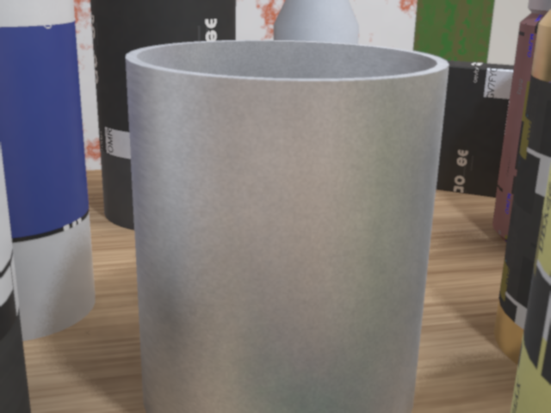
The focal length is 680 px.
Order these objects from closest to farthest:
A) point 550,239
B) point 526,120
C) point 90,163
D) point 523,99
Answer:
point 550,239, point 526,120, point 523,99, point 90,163

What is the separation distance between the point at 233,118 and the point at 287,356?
0.064 metres

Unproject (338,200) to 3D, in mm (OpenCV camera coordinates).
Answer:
(15, -2, 164)

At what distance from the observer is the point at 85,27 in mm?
758

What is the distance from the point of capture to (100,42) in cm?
34.3

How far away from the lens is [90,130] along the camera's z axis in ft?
2.611

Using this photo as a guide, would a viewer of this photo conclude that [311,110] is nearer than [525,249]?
Yes

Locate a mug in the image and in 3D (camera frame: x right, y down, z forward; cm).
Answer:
[282, 223], at (0.2, 0.4, 16.5)

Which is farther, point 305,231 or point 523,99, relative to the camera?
point 523,99

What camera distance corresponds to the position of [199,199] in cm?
16.8

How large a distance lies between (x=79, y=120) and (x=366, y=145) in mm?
136

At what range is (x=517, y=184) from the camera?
24.3cm

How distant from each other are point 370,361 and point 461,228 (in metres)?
0.210

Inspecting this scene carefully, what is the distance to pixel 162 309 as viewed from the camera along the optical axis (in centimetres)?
18.9

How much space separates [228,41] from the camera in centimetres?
23.2

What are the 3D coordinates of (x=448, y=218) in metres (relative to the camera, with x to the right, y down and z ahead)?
(0.100, 0.007, 0.394)

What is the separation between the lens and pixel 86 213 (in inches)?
10.59

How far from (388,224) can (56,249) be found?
13.7cm
